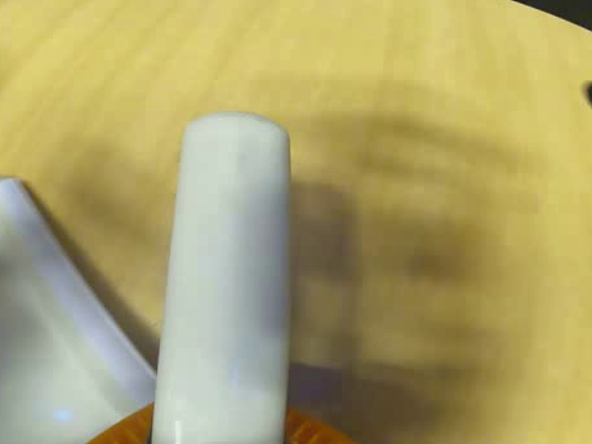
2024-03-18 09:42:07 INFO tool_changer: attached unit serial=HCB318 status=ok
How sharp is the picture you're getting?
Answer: Rather soft and blurry
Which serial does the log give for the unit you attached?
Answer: HCB318
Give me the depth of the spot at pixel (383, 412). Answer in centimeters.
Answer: ~17.4 cm
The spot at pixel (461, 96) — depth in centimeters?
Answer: ~26.2 cm
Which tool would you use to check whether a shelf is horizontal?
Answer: A spirit level
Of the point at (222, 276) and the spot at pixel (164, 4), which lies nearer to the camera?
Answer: the point at (222, 276)
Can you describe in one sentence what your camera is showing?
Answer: A smooth white rounded bar rises from the bottom of the view next to something orange and ridged, with a pale, raised-edged object to the left, all above a light wood-look surface.
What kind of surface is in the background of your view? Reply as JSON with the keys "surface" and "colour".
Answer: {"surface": "wood-grain tabletop", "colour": "light yellowish tan"}
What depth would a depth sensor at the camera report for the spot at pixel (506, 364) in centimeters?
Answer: ~18.1 cm
